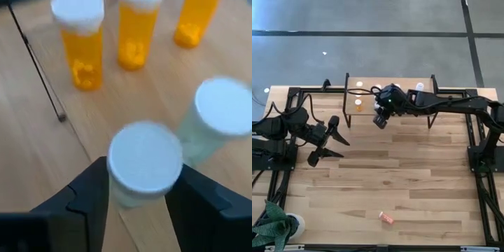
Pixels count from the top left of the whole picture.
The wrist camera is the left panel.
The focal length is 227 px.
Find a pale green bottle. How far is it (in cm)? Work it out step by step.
Position in the image: (144, 164)
Opposite edges: (108, 168), (182, 157)
Apparent size = sqrt((182 - 108)^2 + (168 - 157)^2) = 75 px
Physical size: about 2.6 cm
Distance = focal length * physical size / apparent size = 227 * 2.6 / 75 = 7.9 cm
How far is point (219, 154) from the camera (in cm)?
14.6
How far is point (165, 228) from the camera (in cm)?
12.6
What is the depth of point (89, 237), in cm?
6.2
